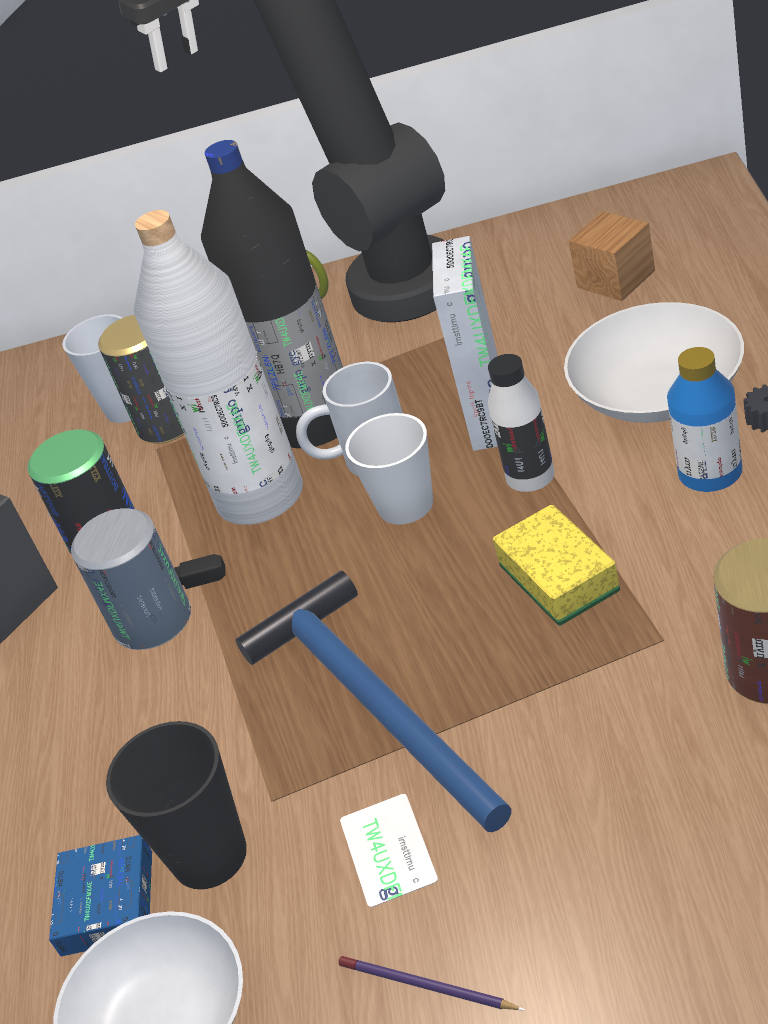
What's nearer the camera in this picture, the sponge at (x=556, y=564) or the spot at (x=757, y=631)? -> spot at (x=757, y=631)
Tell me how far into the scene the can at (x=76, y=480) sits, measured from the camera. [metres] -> 1.37
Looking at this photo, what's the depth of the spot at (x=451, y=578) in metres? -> 1.31
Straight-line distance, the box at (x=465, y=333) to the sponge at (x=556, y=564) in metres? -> 0.23
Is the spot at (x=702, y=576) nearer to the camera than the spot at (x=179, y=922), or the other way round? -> spot at (x=179, y=922)
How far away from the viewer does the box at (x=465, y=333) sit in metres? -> 1.34
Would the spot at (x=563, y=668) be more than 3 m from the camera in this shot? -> no
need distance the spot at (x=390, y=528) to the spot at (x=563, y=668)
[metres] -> 0.25
